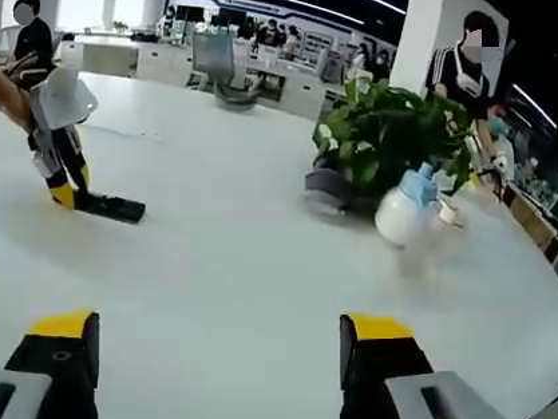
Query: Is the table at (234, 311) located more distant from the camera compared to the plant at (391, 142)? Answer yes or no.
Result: No.
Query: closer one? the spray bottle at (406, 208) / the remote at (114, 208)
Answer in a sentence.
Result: It's the remote.
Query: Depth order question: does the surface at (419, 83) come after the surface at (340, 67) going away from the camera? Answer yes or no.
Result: No.
